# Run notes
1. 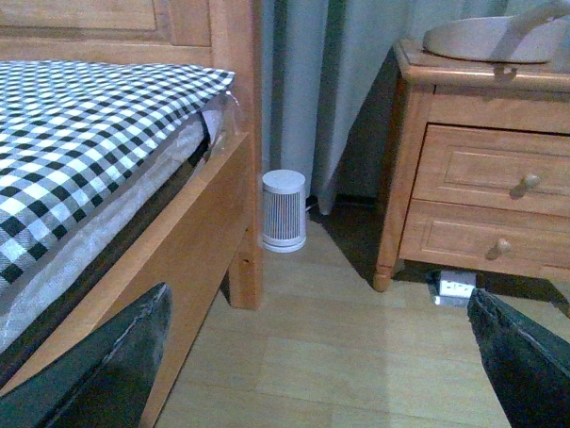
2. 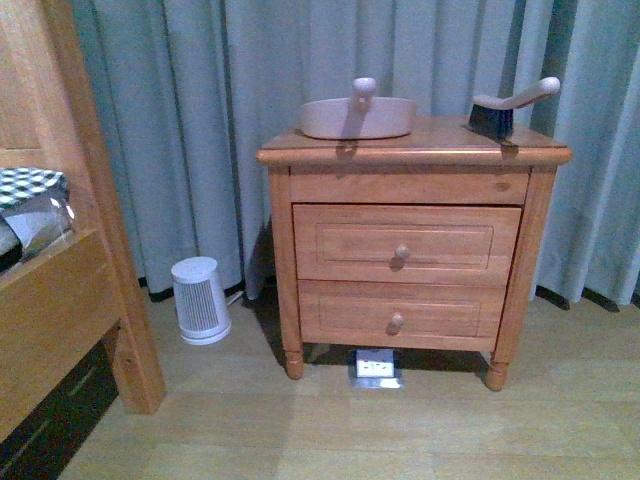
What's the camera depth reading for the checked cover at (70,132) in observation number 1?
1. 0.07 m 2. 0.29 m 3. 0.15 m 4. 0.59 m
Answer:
2
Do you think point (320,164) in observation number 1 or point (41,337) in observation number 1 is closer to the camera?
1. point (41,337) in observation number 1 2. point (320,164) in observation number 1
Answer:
1
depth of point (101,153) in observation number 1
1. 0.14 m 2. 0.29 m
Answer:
2
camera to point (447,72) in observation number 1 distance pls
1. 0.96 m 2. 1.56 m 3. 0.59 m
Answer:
3
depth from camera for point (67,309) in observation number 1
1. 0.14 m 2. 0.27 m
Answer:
2
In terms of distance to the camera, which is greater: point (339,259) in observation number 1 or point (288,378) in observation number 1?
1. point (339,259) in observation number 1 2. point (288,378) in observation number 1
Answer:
1
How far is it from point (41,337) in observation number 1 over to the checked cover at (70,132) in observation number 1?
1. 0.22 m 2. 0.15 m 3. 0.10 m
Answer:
2
